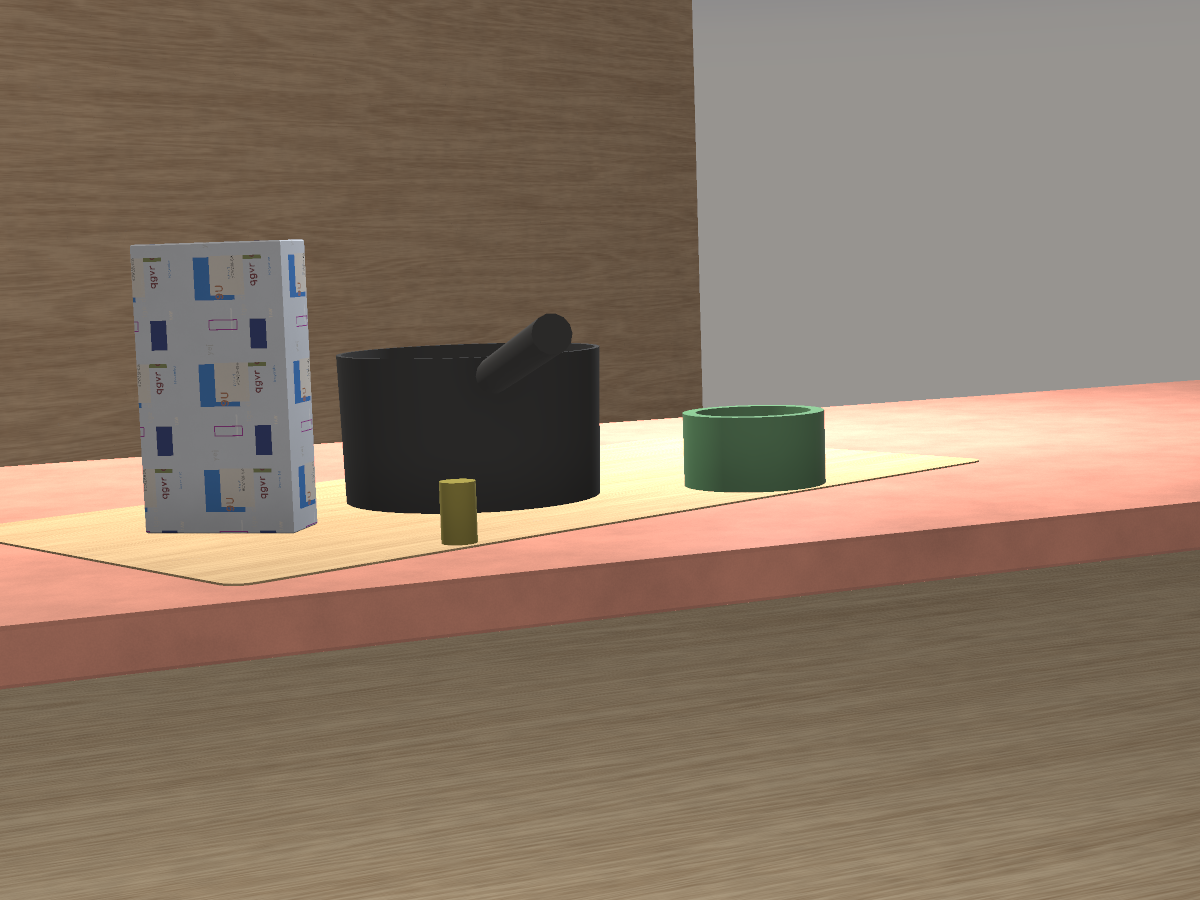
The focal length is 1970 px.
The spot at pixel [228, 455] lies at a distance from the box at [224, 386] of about 0.04 m.
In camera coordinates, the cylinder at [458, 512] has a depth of 1.07 m.
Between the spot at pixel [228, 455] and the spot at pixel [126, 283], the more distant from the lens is the spot at pixel [126, 283].
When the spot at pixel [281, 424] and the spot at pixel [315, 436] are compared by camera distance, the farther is the spot at pixel [315, 436].
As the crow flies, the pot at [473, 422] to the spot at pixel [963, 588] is 3.99 m.
